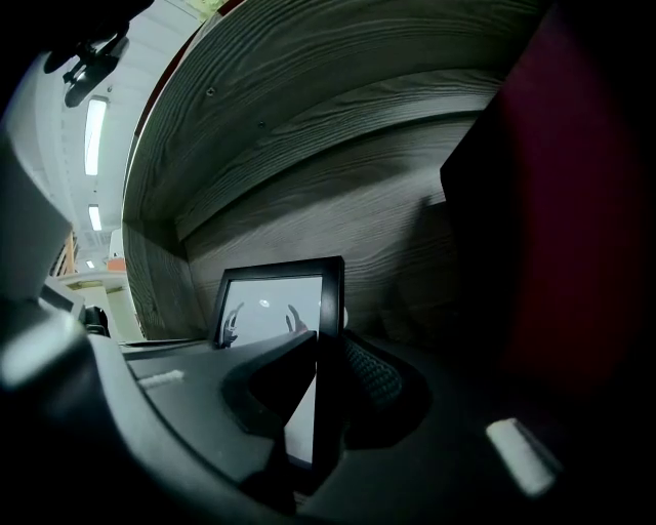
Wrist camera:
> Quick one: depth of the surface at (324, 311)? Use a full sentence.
In camera coordinates, the surface at (324, 311) has a depth of 11.4cm.
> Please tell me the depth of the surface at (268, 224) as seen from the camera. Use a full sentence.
The scene depth at the surface at (268, 224) is 18.0cm.
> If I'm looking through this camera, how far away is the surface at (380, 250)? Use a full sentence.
Seen from the camera, the surface at (380, 250) lies at a depth of 13.8cm.
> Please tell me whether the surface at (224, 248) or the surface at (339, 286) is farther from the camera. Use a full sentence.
Depth comparison of the surface at (224, 248) and the surface at (339, 286): the farther is the surface at (224, 248).
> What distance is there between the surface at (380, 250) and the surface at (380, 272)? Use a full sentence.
The actual distance between the surface at (380, 250) and the surface at (380, 272) is close to 2.0cm.
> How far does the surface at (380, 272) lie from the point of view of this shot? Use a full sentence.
The depth of the surface at (380, 272) is 14.1cm.
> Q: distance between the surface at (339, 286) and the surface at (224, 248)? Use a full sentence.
The estimated distance from the surface at (224, 248) to the surface at (339, 286) is 20.1cm.
